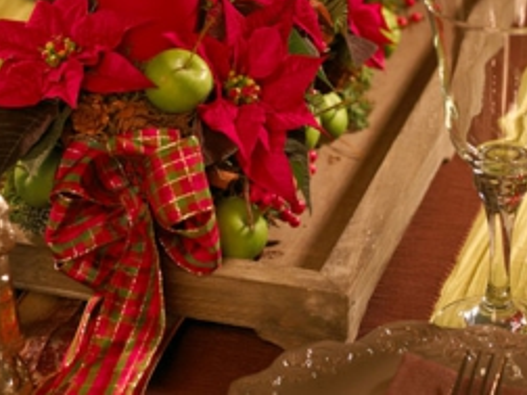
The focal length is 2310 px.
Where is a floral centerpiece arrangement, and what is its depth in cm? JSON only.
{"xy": [214, 86], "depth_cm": 129.6}
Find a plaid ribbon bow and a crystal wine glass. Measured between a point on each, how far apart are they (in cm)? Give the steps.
Plaid ribbon bow: at (126, 249), depth ≈ 127.0 cm
Crystal wine glass: at (502, 105), depth ≈ 123.1 cm
Offset across the image ≈ 21.8 cm
Depth offset = 127.0 - 123.1 = 3.9 cm
Total distance = √(offset across the image² + depth offset²) = √(21.8² + 3.9²) = 22.1 cm
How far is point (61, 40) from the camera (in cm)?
127.9
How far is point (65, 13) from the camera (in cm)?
128.9
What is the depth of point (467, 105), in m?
1.242
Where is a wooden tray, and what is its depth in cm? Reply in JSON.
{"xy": [304, 256], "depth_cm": 133.7}
